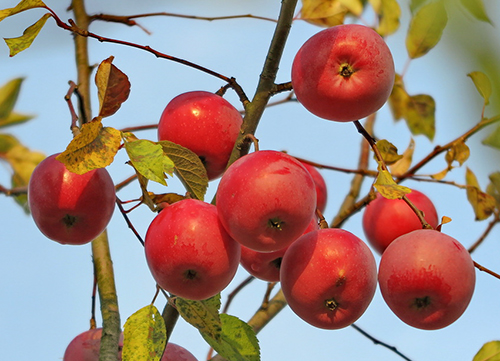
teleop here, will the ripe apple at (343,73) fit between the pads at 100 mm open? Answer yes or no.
yes
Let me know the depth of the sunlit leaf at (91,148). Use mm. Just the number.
608
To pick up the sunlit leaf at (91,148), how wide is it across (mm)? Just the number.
29
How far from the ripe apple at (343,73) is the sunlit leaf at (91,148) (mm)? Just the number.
184
